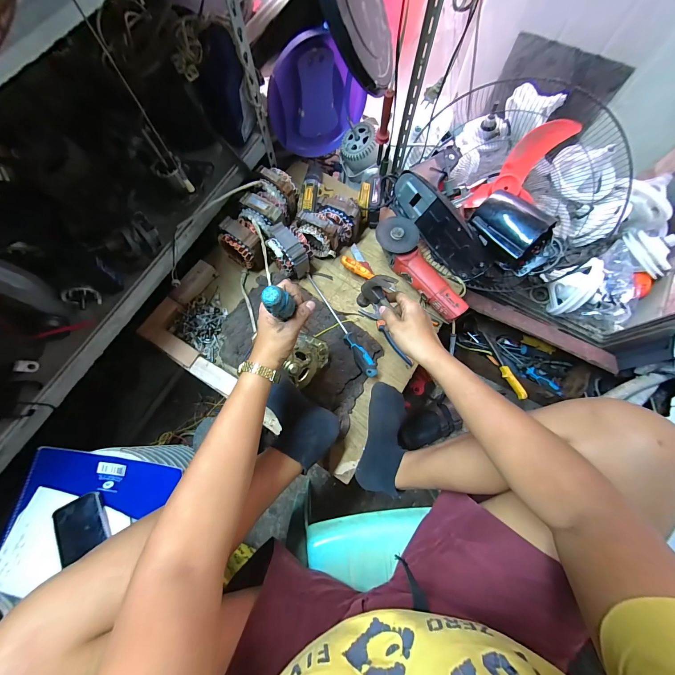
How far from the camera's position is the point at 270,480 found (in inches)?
16.33

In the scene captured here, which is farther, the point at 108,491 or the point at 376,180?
the point at 376,180

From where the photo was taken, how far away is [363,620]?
10.76 inches

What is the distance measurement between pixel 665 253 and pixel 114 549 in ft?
4.04

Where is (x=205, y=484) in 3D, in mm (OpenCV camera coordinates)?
(-136, 152, 295)

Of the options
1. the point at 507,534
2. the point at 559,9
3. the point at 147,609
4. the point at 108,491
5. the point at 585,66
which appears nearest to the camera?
the point at 147,609

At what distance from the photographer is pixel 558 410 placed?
1.204 ft

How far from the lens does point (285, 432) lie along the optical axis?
494 mm

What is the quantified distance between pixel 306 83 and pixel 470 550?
989 millimetres

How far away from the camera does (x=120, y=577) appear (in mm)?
284

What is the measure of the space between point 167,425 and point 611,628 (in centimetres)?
108.3

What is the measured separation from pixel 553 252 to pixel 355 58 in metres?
0.58

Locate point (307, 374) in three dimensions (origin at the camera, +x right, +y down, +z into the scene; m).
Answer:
(-0.061, 0.075, 0.580)

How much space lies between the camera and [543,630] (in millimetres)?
325

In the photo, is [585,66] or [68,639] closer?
[68,639]

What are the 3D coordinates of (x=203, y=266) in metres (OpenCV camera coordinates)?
(-0.328, -0.175, 0.703)

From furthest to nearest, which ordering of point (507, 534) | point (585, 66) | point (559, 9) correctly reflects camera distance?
point (559, 9) > point (585, 66) > point (507, 534)

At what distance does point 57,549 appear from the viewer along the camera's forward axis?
0.54 metres

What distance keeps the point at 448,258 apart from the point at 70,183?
815mm

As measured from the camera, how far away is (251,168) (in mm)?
754

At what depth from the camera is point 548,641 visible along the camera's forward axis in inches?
12.73

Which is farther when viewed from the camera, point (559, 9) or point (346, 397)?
point (559, 9)

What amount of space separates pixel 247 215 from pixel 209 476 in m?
0.57
